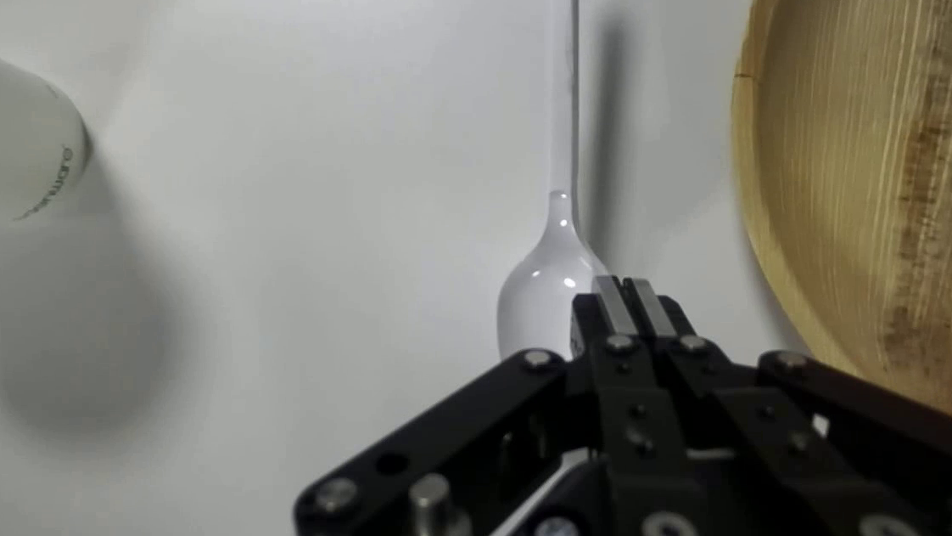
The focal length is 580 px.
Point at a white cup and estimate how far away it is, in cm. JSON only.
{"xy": [24, 144], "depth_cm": 18.0}
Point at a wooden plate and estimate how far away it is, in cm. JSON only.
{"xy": [864, 196], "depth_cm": 18.8}
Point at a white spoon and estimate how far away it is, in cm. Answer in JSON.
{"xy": [538, 307], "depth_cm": 18.3}
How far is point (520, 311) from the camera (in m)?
0.185
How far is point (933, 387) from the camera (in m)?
0.184
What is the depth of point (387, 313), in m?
0.201
